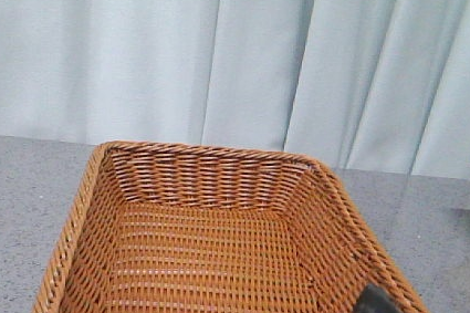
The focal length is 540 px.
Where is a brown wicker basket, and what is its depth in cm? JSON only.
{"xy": [208, 271], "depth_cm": 47.0}
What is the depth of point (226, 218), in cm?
56.6
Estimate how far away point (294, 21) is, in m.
0.678
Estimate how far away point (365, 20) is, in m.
0.672
